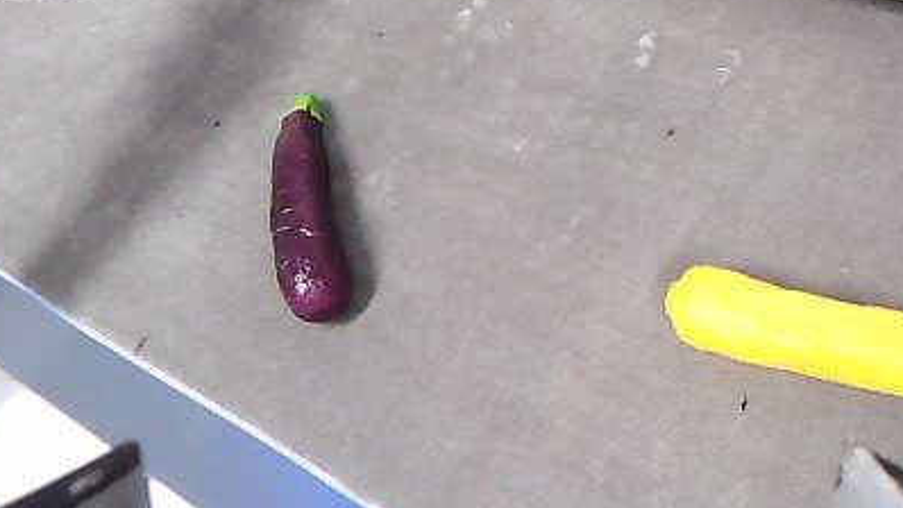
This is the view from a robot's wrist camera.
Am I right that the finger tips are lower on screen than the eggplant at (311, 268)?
Yes.

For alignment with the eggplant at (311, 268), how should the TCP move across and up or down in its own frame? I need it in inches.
The alignment correction needed for the eggplant at (311, 268) in the gripper frame is 3.8 in left and 4.8 in down.

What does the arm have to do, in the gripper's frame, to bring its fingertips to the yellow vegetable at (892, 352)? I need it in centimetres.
Move 16.9 cm right, 11.6 cm down and 27.6 cm forward.

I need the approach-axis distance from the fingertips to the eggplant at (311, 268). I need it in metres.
Around 0.391 m to go.

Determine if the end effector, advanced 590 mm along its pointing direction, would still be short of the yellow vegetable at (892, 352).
no

